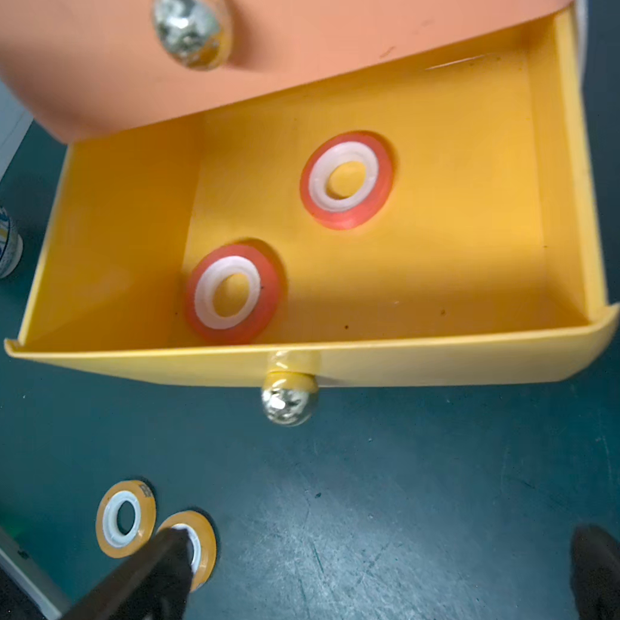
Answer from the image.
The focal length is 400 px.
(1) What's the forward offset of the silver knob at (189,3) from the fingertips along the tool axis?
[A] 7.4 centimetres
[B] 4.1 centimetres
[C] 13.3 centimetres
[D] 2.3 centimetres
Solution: A
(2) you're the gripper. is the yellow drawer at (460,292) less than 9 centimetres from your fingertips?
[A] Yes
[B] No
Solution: B
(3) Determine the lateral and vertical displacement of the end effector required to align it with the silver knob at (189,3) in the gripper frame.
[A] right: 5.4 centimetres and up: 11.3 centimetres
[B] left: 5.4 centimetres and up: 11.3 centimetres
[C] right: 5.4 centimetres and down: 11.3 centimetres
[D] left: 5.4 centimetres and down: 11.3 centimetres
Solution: B
